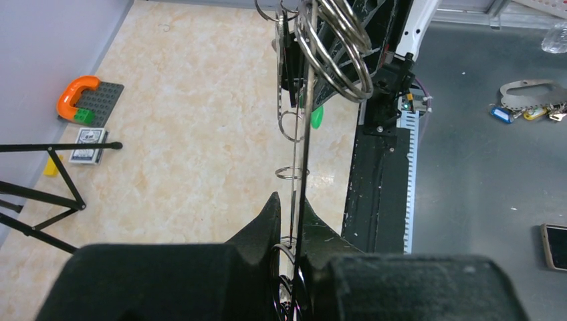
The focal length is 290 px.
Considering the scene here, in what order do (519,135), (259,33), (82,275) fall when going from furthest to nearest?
(259,33) → (519,135) → (82,275)

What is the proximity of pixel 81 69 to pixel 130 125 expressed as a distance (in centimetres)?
24.1

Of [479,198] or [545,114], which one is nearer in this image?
[479,198]

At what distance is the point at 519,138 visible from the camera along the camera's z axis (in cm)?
60.6

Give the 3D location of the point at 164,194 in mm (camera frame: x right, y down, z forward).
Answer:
(-271, 75, 628)

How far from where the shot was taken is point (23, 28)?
24.44 inches

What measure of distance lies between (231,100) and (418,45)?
0.422 meters

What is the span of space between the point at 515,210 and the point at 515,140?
15.5 cm

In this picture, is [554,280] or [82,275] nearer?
[82,275]

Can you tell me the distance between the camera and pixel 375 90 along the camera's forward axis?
23.80 inches

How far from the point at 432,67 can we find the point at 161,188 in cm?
69.0

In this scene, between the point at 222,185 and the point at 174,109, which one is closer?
the point at 222,185

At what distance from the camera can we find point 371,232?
1.839 feet

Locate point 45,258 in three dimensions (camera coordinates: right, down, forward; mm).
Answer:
(-507, 205, 597)

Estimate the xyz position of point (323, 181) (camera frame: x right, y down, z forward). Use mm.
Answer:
(74, 44, 611)

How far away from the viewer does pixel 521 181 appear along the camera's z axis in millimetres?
572

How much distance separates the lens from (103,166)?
0.666 m

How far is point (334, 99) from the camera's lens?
0.682 meters

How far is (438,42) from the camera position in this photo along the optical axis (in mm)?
717

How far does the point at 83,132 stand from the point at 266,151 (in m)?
0.446

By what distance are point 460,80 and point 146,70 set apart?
787mm

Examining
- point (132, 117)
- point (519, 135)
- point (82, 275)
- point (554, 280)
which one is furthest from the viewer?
point (132, 117)

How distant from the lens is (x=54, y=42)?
68.8 centimetres
